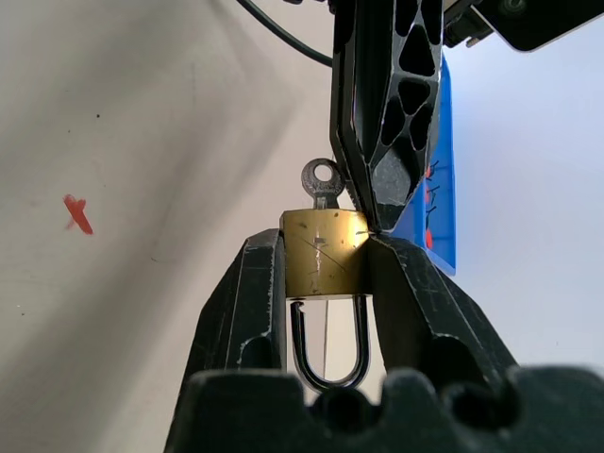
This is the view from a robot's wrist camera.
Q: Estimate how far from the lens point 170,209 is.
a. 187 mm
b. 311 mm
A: a
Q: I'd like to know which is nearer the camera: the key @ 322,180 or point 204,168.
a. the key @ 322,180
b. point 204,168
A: a
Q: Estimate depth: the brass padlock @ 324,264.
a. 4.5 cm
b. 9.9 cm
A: b
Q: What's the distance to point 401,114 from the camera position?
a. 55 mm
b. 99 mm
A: b
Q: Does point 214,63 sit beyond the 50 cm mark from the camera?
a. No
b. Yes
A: a
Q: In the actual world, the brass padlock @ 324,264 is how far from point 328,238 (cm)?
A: 0.7 cm
